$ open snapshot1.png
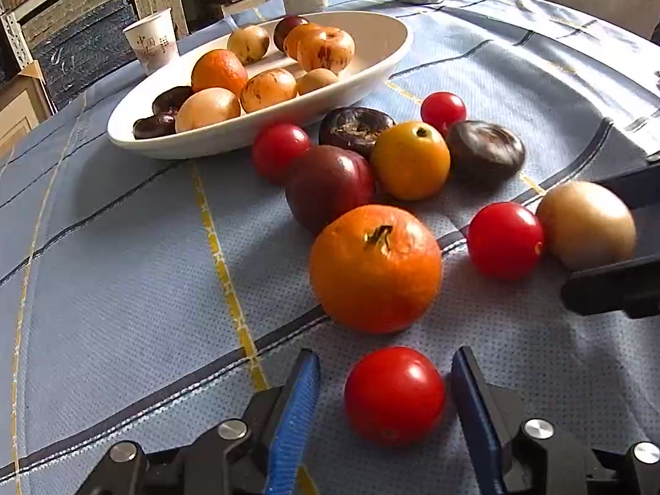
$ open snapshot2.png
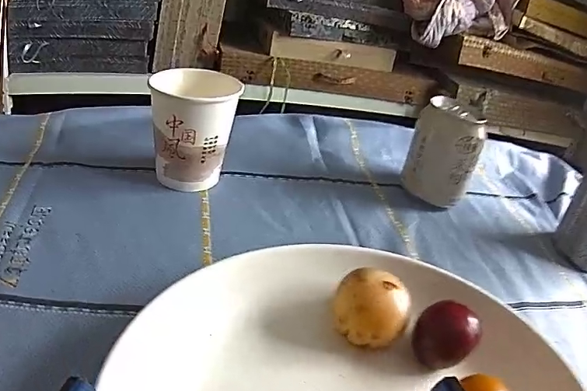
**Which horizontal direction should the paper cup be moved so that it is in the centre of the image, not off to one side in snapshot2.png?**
Right.

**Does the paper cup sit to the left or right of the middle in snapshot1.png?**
Left.

